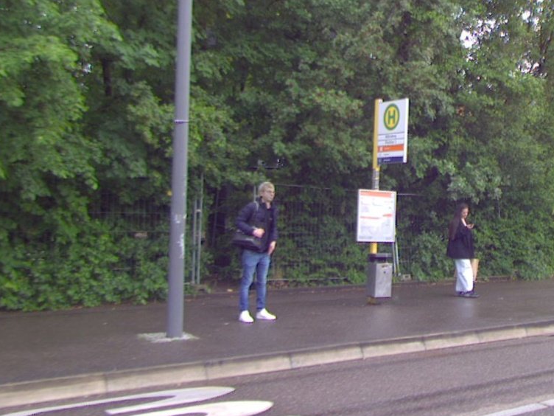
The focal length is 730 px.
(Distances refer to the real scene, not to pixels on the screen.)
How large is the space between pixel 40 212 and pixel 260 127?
4.86 meters

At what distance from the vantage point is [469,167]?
16.1 metres

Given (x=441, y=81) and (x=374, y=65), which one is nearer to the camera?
(x=374, y=65)

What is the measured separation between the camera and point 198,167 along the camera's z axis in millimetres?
13591

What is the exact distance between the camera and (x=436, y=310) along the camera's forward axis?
440 inches

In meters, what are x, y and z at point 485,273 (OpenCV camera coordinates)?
(4.91, 1.48, 16.75)

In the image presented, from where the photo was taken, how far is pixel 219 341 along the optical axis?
883cm

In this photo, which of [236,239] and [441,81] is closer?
[236,239]

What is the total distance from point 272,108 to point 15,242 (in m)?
5.00

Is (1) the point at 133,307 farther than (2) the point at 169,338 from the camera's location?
Yes

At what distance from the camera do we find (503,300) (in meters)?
12.5

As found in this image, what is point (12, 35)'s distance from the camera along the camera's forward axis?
408 inches

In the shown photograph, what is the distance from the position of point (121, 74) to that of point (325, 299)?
5513 millimetres

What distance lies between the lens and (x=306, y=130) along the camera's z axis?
1379cm

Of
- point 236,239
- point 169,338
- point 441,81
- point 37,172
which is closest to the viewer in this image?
point 169,338

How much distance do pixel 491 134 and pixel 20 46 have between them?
34.5ft

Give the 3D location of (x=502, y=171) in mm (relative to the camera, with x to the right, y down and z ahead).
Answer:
(5450, -870, 17110)

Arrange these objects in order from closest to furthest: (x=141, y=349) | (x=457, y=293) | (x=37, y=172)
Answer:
(x=141, y=349)
(x=37, y=172)
(x=457, y=293)

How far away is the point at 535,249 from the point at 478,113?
3842 millimetres

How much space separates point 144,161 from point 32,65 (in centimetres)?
228

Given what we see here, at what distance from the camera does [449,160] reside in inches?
625

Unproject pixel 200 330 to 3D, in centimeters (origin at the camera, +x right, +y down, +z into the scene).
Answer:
(-92, 148, 953)

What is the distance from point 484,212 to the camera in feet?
57.7
